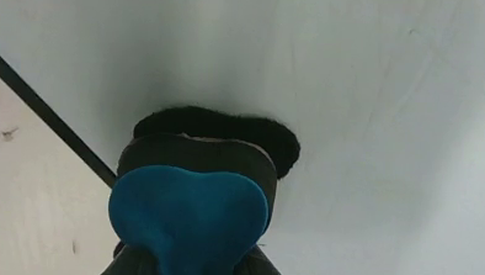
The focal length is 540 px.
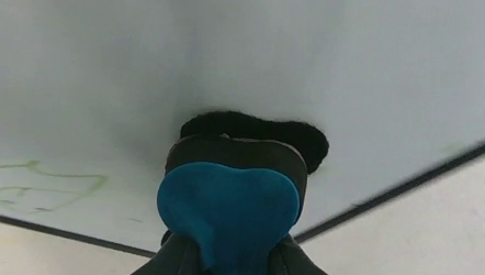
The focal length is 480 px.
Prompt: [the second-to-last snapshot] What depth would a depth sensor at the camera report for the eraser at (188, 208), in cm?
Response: 11.2 centimeters

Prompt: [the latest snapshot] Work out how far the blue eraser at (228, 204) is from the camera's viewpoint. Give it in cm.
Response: 11.2 centimeters

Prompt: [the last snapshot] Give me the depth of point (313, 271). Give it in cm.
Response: 10.1 centimeters

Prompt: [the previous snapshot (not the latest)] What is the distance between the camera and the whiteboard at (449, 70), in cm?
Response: 19.8 centimeters

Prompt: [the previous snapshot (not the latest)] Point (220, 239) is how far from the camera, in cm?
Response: 11.5 centimeters

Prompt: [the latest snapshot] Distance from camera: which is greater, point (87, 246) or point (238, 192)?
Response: point (87, 246)

